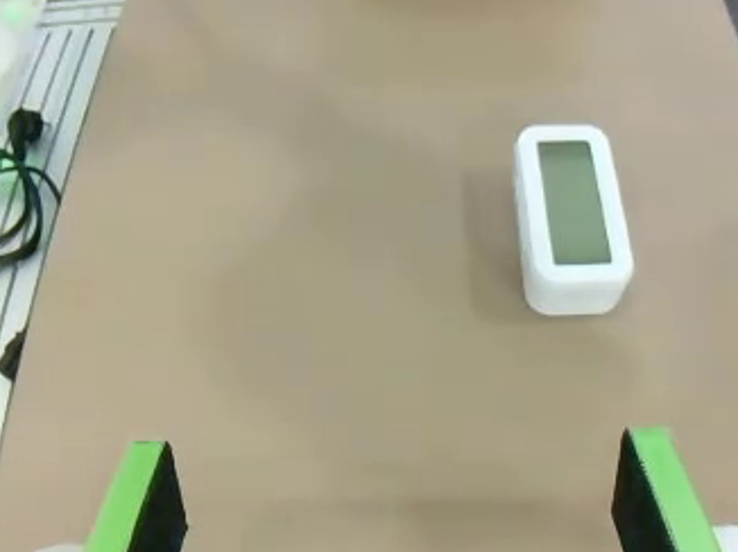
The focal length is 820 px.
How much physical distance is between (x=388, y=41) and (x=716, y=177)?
31.2 cm

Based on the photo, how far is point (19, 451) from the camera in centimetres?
53.8

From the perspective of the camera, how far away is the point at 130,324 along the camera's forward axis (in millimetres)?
586

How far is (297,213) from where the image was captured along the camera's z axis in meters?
0.63

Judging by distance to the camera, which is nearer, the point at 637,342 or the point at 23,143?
the point at 637,342

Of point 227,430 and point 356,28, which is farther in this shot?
point 356,28

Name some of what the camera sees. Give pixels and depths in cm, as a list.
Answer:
- bare clock (571,218): 55.5 cm

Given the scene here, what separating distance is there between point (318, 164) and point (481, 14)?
225mm

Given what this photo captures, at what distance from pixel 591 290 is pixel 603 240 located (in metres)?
0.04

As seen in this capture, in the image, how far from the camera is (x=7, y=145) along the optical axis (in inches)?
33.71

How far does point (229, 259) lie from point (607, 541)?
33.5cm

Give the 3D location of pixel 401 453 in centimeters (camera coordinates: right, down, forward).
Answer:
(2.1, 11.5, 52.4)

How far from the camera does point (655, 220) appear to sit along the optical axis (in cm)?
60.4

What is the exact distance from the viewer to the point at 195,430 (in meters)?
0.54

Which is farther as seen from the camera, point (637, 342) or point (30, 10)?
point (30, 10)

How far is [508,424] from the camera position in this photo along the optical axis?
0.53 meters

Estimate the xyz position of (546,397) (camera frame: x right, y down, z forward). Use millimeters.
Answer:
(118, 82, 538)

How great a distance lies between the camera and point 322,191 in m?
0.64
